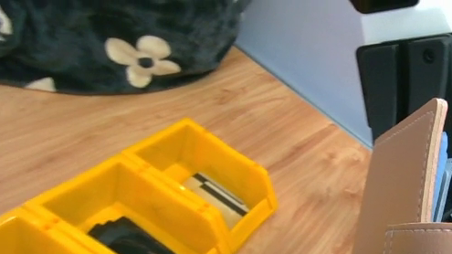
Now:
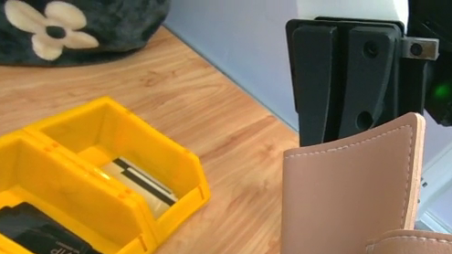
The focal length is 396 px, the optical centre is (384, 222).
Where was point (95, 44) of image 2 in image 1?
[177, 70]
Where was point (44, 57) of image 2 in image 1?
[136, 85]
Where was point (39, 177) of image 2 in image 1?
[134, 194]
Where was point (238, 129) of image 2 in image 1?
[302, 139]
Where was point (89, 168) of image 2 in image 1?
[173, 185]
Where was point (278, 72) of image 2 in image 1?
[338, 81]
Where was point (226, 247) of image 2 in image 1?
out of view
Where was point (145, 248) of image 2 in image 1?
out of view
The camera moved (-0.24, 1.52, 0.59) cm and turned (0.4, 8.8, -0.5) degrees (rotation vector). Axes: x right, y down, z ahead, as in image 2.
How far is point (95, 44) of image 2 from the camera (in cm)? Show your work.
Same point in image 1: (177, 70)
Lens distortion: too large to triangulate
Depth ≈ 59.7 cm
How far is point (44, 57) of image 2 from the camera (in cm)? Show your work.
Same point in image 1: (136, 85)
Lens distortion: too large to triangulate
Depth ≈ 56.5 cm
